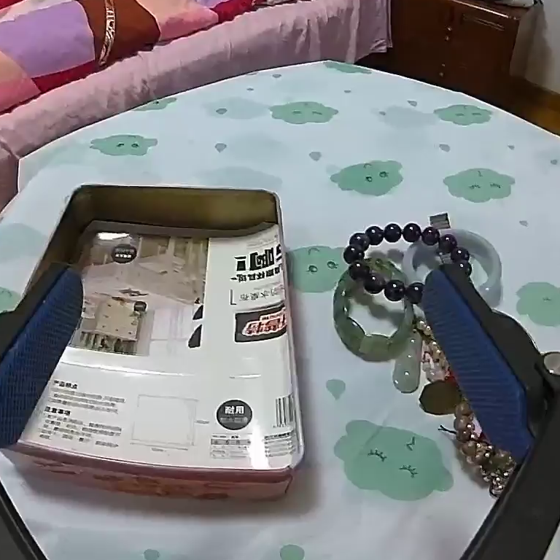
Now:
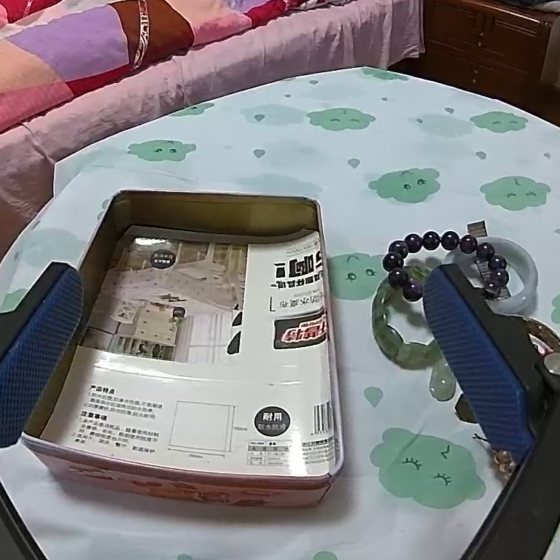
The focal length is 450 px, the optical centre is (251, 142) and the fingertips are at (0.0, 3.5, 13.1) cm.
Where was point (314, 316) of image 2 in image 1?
[274, 308]
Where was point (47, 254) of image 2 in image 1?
[12, 250]
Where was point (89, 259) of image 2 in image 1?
[49, 254]
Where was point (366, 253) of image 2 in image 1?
[327, 245]
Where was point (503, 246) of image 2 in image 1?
[466, 238]
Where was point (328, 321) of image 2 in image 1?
[288, 314]
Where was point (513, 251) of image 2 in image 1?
[477, 242]
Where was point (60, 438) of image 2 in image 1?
[26, 434]
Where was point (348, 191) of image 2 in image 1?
[310, 184]
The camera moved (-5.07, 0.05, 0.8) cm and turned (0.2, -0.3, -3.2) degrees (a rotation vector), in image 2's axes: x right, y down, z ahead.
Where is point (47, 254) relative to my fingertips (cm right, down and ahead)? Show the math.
Match in image 1: (12, 250)
Lens distortion: too large to triangulate
Depth by eye ~ 31.2 cm
Right of the camera ~ -15.6 cm
Down from the camera ~ 8.6 cm
Offset = (right, down, depth) - fingertips = (-15.6, 8.6, 31.2) - (0.0, 3.5, 13.1) = (-15.6, 5.1, 18.1) cm
Would the fingertips close on that exact spot? no
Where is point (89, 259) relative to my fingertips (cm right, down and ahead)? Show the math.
Match in image 1: (49, 254)
Lens distortion: too large to triangulate
Depth by eye ~ 26.3 cm
Right of the camera ~ -10.2 cm
Down from the camera ~ 7.3 cm
Offset = (right, down, depth) - fingertips = (-10.2, 7.3, 26.3) - (0.0, 3.5, 13.1) = (-10.2, 3.8, 13.2) cm
Would the fingertips close on that exact spot? no
